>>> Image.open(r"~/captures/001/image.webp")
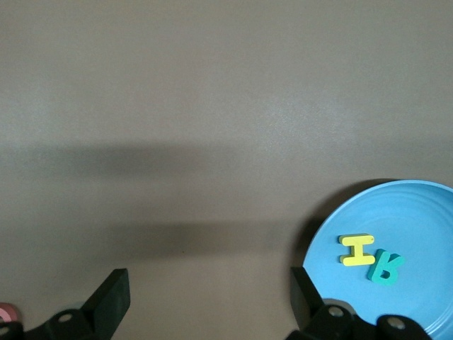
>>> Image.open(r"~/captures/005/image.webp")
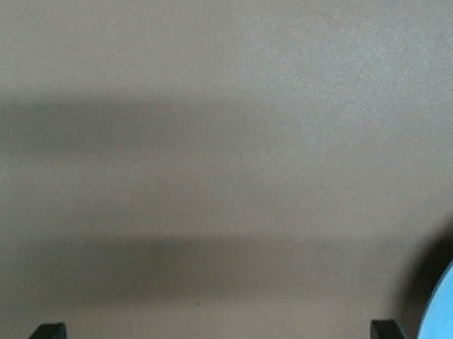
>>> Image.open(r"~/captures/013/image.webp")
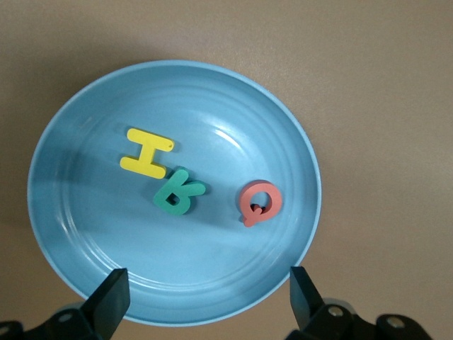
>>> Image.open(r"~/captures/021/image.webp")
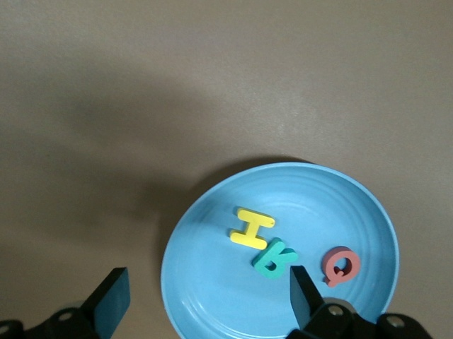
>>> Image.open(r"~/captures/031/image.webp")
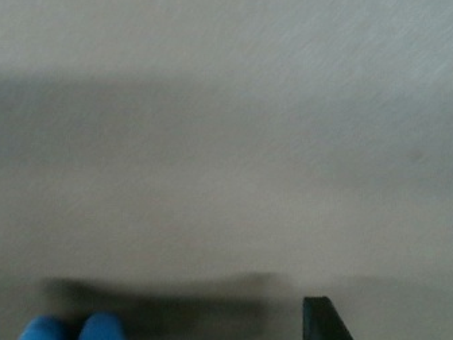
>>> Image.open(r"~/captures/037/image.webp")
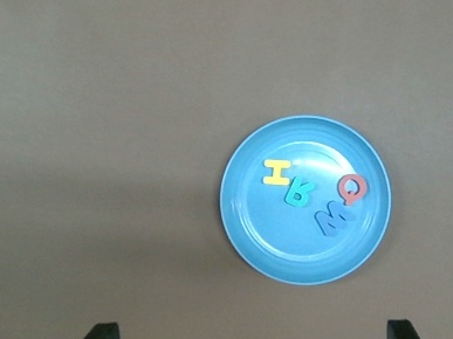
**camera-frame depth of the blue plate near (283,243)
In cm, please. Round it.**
Approximately 54 centimeters.

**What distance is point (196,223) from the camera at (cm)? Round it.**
About 56 centimeters.

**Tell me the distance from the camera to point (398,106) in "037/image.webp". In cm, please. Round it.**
Somewhere near 52 centimeters.

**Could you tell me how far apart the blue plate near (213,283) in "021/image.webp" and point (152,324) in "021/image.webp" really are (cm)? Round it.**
Roughly 7 centimeters in a straight line.

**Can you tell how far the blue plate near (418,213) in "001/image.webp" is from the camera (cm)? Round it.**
Maybe 27 centimeters.

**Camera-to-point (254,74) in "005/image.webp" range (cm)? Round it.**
Roughly 27 centimeters from the viewpoint.

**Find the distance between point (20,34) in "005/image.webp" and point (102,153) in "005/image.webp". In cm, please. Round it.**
They're about 7 centimeters apart.

